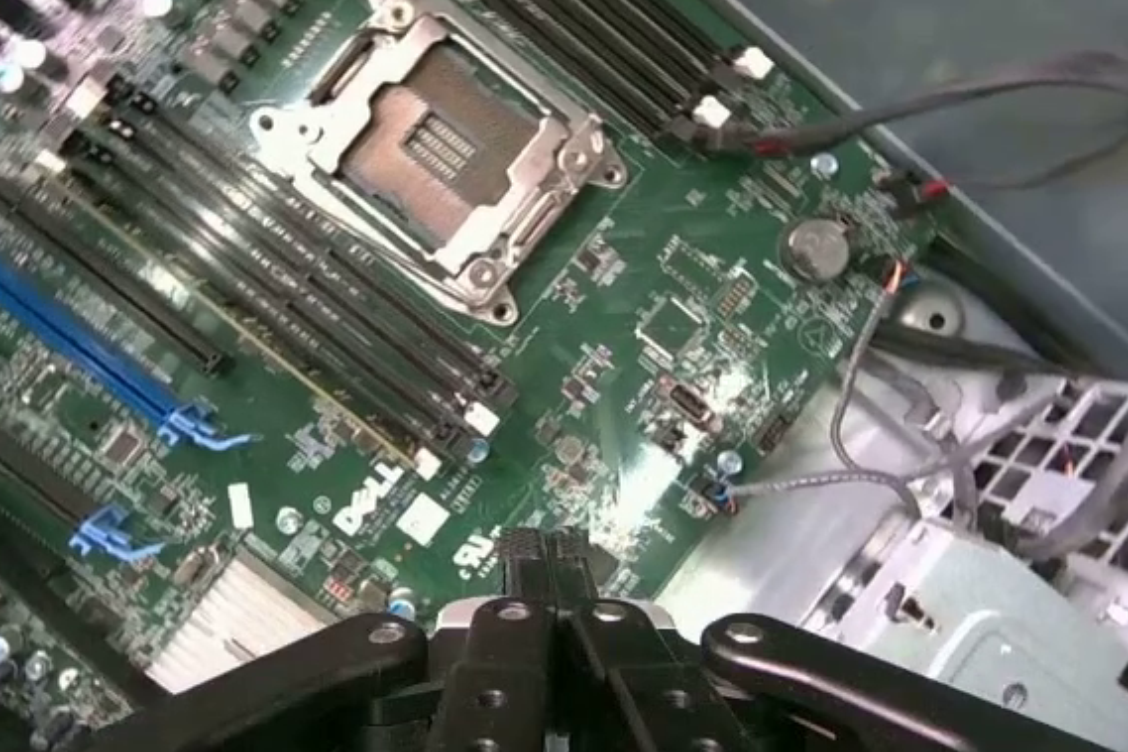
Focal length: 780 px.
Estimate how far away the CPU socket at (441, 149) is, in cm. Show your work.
Physical span ≈ 8.4 cm
Endpoints: (331, 61), (543, 231)
Apparent span = √((543 − 331)² + (231 − 61)²) = 272 px
Depth = focal length × physical span / apparent span = 780 × 8.4 / 272 = 24.1 cm
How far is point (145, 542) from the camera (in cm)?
24.0
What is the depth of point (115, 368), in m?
0.232
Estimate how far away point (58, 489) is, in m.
0.237
